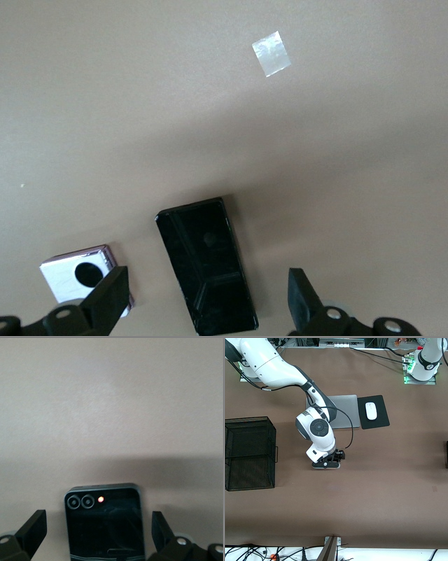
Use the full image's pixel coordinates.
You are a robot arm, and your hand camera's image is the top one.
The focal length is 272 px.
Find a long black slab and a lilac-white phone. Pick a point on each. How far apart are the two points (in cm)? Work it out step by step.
Long black slab: at (204, 273), depth ≈ 28.5 cm
Lilac-white phone: at (77, 277), depth ≈ 28.9 cm
Difference across the image ≈ 13.7 cm
Depth difference = 28.9 - 28.5 = 0.4 cm
Distance = √(difference across the image² + depth difference²) = √(13.7² + 0.4²) = 13.7 cm
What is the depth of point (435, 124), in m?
0.239
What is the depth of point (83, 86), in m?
0.248
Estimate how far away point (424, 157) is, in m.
0.248
